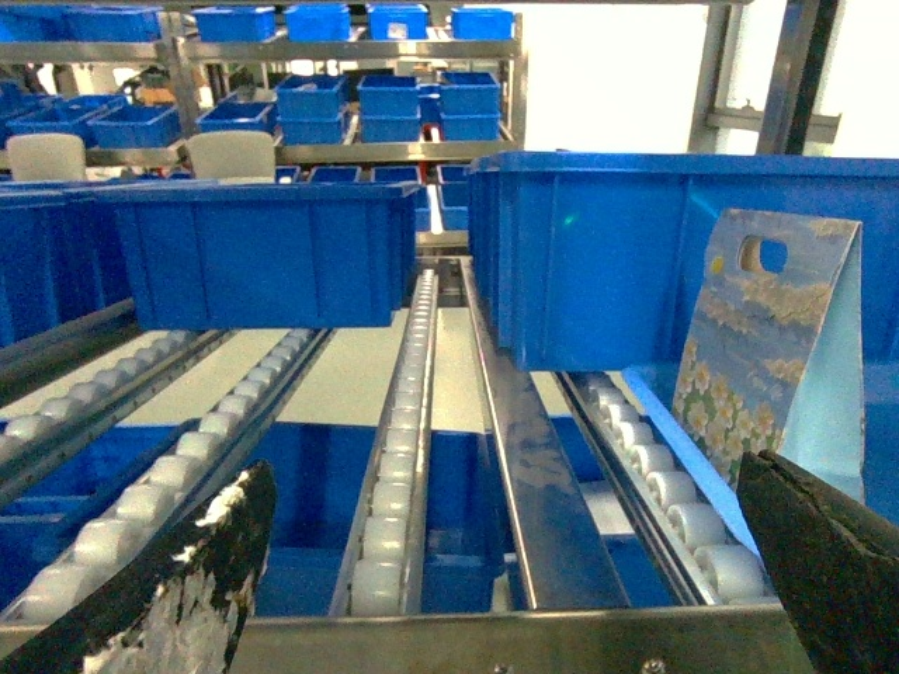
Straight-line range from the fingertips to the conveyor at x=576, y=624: 5.5 inches.
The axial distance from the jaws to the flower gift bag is 6.4 inches.
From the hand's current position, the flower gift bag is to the right.
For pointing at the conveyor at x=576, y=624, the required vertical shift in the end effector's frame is down.
